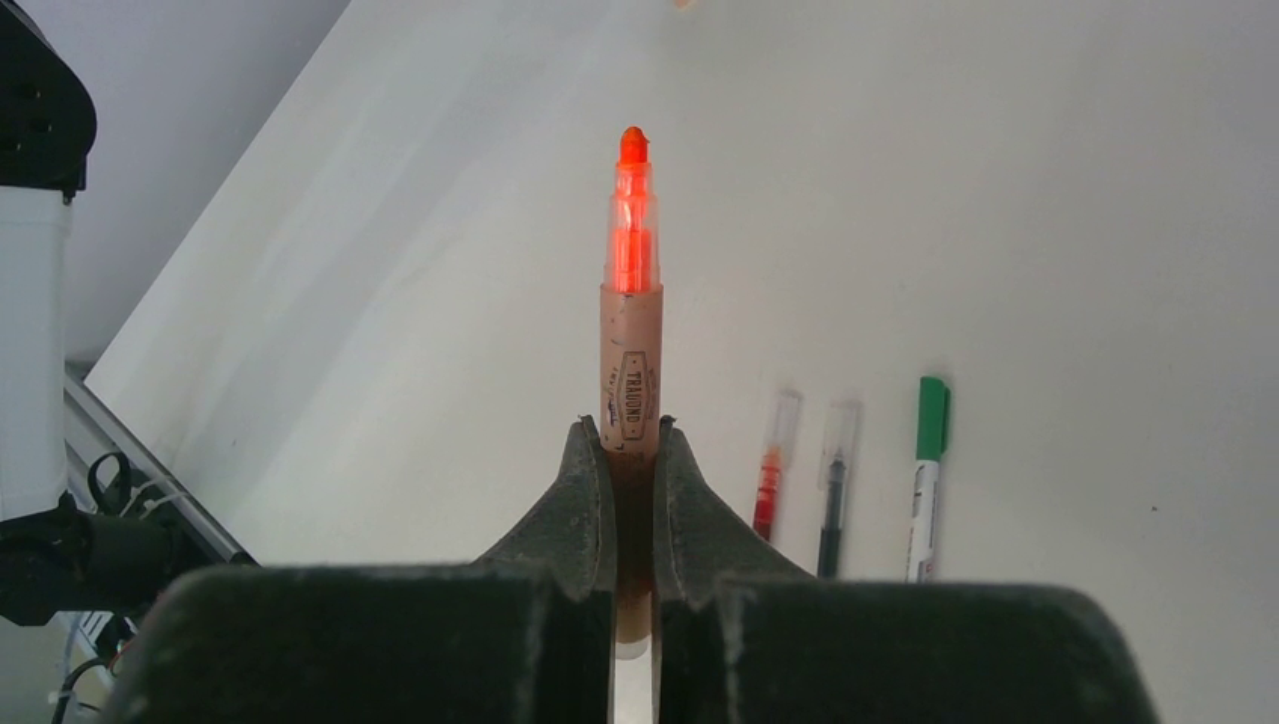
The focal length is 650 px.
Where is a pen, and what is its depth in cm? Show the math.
Position in the image: (632, 272)
Edge pixels: (601, 391), (658, 391)
Apparent size = 658 - 601 = 57 px
Physical size ≈ 1.0 cm
Distance = focal length * physical size / apparent size = 650 * 1.0 / 57 = 11.4 cm
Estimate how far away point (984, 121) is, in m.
0.37
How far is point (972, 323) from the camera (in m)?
0.33
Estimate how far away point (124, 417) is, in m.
0.56
